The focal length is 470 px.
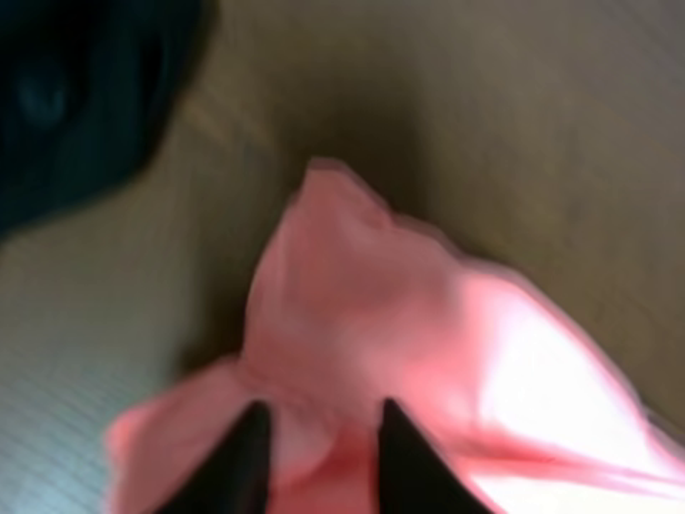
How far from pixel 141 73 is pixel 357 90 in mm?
101

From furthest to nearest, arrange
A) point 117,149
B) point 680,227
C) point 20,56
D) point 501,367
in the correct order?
point 680,227 → point 501,367 → point 117,149 → point 20,56

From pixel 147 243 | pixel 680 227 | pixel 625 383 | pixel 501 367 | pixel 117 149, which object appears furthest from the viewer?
pixel 680 227

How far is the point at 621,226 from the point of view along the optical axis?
0.250 m

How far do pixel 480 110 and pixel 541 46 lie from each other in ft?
0.197

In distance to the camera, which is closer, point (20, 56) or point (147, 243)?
point (20, 56)

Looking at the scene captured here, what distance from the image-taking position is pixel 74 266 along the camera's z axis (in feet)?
0.549

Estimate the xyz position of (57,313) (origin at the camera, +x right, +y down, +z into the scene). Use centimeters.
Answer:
(-10.5, 2.1, 16.3)

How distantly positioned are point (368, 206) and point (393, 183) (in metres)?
0.018

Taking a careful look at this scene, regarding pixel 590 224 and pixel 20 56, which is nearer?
pixel 20 56

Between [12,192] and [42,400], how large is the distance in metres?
0.074

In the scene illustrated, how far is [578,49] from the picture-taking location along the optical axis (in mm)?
264

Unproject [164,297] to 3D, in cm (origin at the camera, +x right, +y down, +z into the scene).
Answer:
(-6.9, 1.6, 17.6)

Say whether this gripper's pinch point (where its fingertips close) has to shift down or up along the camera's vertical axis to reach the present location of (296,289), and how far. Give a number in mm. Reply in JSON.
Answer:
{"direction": "up", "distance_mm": 22}

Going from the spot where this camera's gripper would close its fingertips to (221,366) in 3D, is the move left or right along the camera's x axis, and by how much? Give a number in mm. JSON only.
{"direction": "left", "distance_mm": 40}

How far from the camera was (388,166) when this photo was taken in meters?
0.215

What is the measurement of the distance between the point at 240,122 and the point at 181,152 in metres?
0.028

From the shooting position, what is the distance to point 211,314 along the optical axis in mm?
180

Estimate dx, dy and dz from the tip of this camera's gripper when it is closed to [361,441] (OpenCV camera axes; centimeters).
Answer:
(1.4, 3.5, 7.8)

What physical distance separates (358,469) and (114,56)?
16.4 cm

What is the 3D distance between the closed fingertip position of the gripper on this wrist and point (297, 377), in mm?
78

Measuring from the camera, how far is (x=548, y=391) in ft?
0.672

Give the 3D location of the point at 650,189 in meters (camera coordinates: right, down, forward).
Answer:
(0.168, -0.037, 0.261)

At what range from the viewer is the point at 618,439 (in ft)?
0.720

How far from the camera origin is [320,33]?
21.7 cm

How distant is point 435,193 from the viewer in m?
0.220

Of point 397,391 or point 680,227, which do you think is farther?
point 680,227
